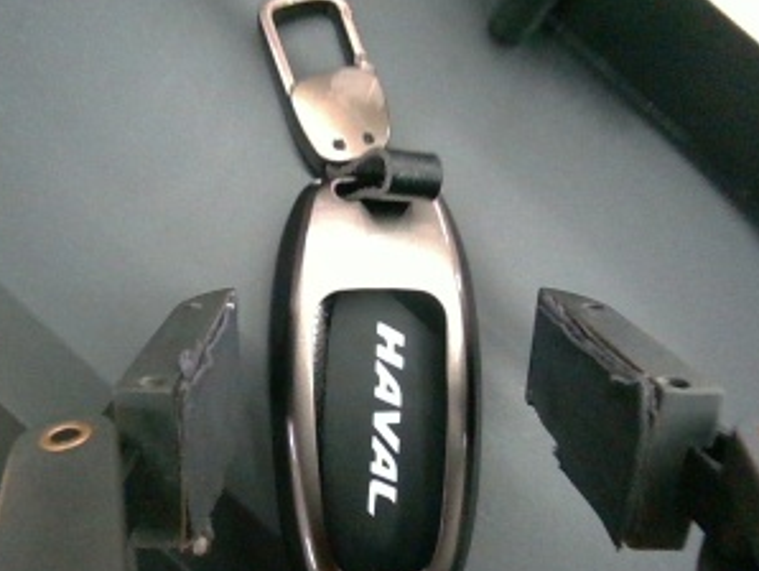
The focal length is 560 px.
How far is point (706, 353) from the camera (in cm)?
13.0
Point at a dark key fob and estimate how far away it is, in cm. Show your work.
Position in the image: (373, 327)
Endpoints: (276, 391), (475, 391)
Apparent size = 475 − 276 = 199 px
Actual size ≈ 3.1 cm
Distance from the camera = focal length × actual size / apparent size = 560 × 3.1 / 199 = 8.7 cm
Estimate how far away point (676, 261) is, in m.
0.132
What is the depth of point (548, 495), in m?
0.122
